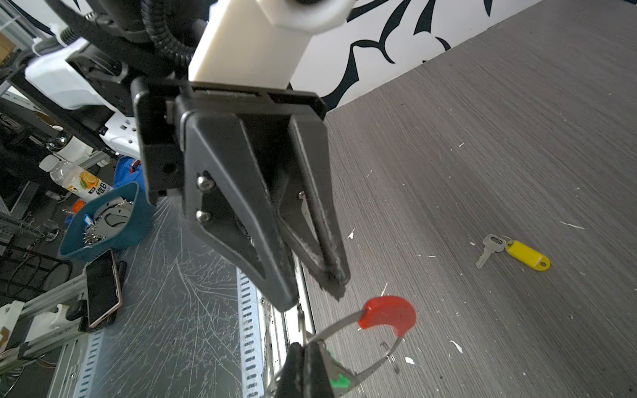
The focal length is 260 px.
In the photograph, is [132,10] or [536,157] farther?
[536,157]

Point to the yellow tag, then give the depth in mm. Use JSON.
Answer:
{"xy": [528, 256], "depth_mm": 349}

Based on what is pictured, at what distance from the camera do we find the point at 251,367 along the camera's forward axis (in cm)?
38.5

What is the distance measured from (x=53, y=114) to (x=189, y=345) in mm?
398

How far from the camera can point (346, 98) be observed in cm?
71.2

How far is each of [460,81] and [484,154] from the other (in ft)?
0.614

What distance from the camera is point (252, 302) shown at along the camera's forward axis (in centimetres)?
44.2

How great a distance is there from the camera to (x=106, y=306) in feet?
1.712

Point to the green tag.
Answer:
[340,381]

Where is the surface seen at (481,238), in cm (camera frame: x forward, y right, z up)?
(38.3, 23.3, -5.5)

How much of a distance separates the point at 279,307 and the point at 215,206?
2.29 inches

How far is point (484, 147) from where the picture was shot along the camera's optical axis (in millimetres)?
458

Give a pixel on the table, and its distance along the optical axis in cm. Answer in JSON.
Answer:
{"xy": [509, 135], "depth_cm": 45.4}

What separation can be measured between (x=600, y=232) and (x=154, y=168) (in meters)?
0.491

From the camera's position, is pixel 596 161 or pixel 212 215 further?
pixel 596 161

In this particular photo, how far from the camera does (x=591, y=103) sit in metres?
0.438

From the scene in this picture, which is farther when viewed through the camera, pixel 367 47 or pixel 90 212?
pixel 90 212

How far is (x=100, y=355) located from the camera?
1.600ft

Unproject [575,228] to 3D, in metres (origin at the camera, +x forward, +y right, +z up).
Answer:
(0.355, 0.333, -0.036)

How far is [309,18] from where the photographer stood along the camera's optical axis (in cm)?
10.0
